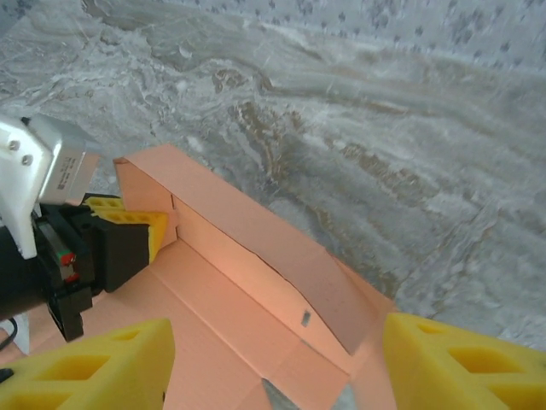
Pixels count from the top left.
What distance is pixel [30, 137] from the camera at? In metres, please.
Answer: 0.17 metres
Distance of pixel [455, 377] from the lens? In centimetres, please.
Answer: 6 centimetres
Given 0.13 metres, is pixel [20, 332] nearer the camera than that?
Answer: no
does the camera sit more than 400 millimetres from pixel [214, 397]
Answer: no
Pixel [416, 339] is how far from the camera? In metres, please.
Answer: 0.07 metres
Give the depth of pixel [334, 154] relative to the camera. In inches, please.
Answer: 16 inches
